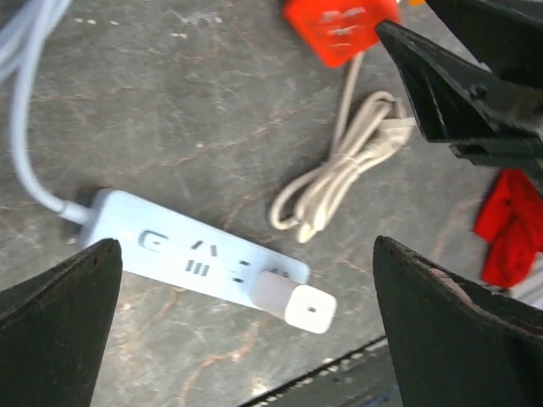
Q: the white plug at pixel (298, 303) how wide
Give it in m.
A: approx. 0.026m
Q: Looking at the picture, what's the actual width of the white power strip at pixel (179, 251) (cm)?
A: approx. 4.3cm
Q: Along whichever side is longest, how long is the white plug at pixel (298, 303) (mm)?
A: approx. 59mm
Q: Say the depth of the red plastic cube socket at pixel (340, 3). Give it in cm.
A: approx. 31.1cm
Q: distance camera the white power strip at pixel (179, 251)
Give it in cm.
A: approx. 27.7cm
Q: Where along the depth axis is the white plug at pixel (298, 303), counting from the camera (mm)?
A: approx. 284mm
